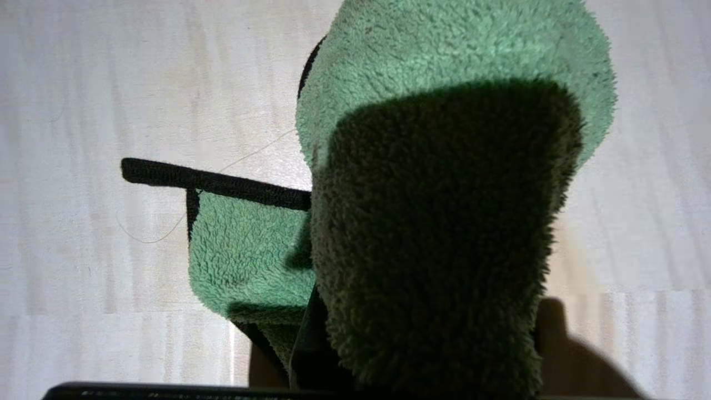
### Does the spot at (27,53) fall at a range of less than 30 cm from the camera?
yes

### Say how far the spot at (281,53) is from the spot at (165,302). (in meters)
0.104

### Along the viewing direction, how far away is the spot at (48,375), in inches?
5.4

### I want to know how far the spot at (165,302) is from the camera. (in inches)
5.3

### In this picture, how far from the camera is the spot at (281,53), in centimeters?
13.5

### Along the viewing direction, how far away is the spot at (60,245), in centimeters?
13.9

